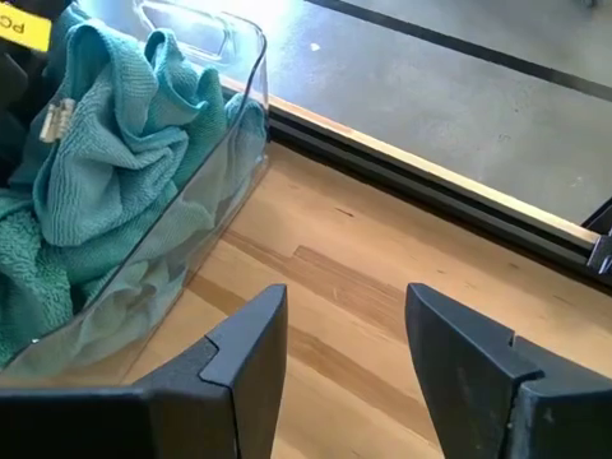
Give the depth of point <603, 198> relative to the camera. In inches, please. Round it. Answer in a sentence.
Along the camera's viewing axis, point <603, 198> is 49 inches out.
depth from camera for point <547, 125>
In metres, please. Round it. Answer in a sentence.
Point <547, 125> is at a depth of 1.39 metres.
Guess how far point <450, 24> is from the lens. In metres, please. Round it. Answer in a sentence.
Seen from the camera, point <450, 24> lies at a depth of 1.68 metres.
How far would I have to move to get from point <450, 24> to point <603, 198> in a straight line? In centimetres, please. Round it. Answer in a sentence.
The 3D distance between point <450, 24> and point <603, 198> comes to 92 centimetres.
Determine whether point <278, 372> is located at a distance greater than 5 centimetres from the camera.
yes
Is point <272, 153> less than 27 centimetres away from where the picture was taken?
no
